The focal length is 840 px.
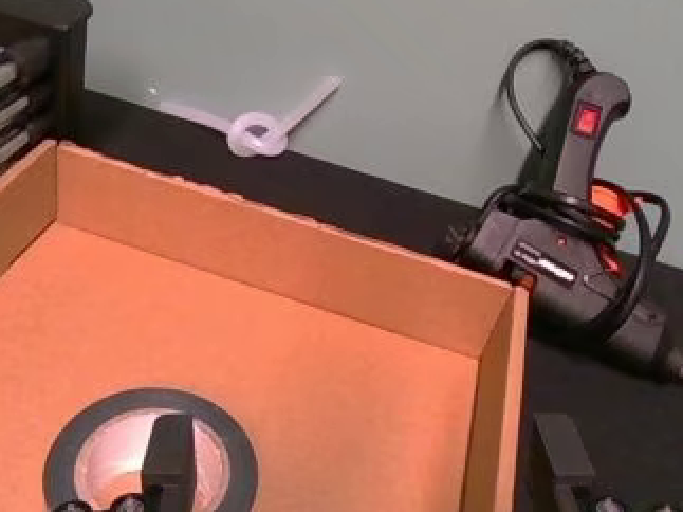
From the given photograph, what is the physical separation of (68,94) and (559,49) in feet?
0.689

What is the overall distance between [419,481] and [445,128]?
182 mm

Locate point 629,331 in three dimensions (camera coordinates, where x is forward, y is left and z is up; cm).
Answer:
(33.4, -11.4, -2.9)

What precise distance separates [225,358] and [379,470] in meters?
0.071

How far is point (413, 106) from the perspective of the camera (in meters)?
0.400

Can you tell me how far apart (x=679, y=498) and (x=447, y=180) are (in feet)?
0.603

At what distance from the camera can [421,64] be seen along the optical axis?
38.6 centimetres

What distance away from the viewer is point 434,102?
1.297ft

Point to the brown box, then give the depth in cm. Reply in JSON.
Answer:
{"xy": [286, 369], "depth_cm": 31.4}

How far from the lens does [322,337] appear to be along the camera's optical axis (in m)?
0.331

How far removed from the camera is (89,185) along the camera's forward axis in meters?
0.340

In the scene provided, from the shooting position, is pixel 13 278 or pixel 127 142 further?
pixel 127 142

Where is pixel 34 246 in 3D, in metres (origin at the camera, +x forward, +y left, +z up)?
(0.341, 0.126, 0.004)

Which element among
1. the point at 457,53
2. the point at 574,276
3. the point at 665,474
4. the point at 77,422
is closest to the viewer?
the point at 77,422

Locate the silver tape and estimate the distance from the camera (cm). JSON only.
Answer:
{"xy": [87, 445], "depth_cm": 24.2}

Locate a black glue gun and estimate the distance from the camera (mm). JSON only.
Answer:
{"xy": [584, 233], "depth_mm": 334}

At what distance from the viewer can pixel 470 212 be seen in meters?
0.418

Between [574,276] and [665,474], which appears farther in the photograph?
[574,276]

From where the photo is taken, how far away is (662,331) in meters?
0.336

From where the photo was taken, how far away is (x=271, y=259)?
336mm
